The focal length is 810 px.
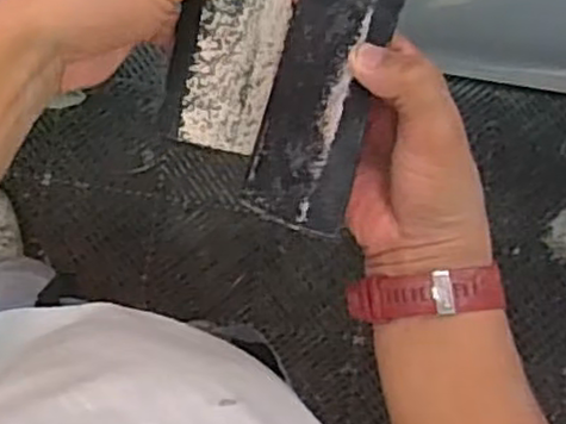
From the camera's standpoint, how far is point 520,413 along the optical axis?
0.412m

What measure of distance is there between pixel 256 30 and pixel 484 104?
1.238 metres

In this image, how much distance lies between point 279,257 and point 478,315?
105.6cm

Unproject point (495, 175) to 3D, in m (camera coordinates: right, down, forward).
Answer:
(0.409, -0.073, 1.611)

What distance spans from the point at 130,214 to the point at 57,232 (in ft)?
0.446

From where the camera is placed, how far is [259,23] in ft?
1.411

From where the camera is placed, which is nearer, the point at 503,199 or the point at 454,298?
the point at 454,298

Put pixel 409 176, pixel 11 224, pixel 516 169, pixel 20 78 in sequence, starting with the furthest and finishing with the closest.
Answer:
pixel 516 169
pixel 11 224
pixel 409 176
pixel 20 78

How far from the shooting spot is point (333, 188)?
0.410 meters

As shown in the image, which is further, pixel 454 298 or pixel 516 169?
pixel 516 169

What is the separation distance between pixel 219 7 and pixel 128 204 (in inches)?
42.76

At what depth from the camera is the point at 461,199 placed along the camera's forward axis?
408 millimetres

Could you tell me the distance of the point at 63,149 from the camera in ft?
4.702

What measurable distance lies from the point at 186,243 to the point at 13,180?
0.333 metres

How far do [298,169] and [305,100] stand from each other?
36mm

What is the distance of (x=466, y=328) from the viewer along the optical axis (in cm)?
42.0

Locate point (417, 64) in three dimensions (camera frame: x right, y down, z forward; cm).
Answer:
(6.3, -6.9, 38.0)

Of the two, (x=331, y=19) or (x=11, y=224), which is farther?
(x=11, y=224)

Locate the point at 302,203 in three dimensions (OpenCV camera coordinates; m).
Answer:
(0.009, -0.005, 0.413)

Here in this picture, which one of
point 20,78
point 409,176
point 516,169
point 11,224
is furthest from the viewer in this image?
point 516,169

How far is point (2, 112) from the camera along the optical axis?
0.342 meters

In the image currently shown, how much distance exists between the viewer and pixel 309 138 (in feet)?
1.348

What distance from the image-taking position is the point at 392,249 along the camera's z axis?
17.31 inches
